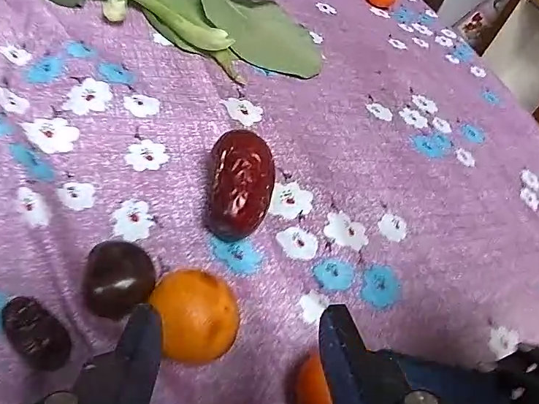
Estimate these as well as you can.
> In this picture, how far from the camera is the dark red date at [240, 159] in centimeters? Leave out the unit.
18.8
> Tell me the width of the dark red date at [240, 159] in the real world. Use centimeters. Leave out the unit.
2.8
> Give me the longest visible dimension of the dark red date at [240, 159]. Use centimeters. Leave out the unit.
4.9
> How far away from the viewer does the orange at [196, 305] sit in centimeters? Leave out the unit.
14.1
